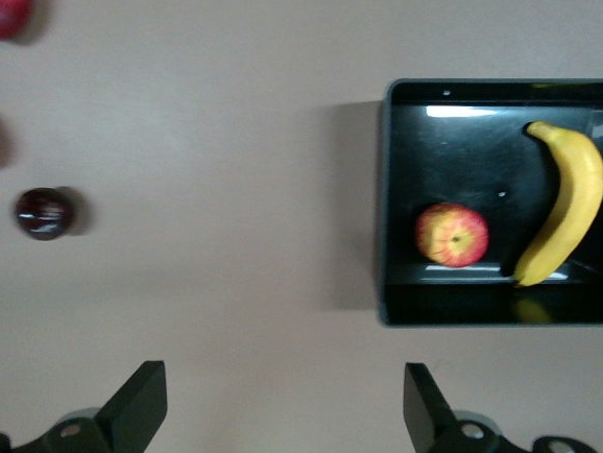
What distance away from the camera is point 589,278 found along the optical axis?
49.1cm

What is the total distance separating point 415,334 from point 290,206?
0.23m

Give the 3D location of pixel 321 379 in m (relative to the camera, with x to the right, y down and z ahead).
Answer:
(0.028, 0.206, 0.541)

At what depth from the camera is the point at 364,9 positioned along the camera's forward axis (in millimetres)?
441

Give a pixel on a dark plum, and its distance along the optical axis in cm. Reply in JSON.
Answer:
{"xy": [43, 211], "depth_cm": 44.9}

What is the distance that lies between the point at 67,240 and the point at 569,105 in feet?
2.03

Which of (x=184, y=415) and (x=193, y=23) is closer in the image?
(x=193, y=23)

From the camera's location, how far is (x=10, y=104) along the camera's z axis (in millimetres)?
473

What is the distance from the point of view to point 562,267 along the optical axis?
1.609 ft

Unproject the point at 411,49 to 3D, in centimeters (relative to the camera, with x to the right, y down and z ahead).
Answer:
(12.3, -19.7, 44.8)

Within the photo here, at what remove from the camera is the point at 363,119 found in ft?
1.53

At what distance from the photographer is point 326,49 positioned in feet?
1.48

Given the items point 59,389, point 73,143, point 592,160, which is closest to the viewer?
point 592,160

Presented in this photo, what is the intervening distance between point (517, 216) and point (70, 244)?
0.55 meters

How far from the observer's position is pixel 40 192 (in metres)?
0.46

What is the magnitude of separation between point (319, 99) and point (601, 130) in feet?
1.07

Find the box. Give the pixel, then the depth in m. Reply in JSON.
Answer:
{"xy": [411, 184], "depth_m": 0.478}

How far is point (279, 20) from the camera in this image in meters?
0.45

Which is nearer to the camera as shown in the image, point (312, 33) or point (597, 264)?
point (312, 33)
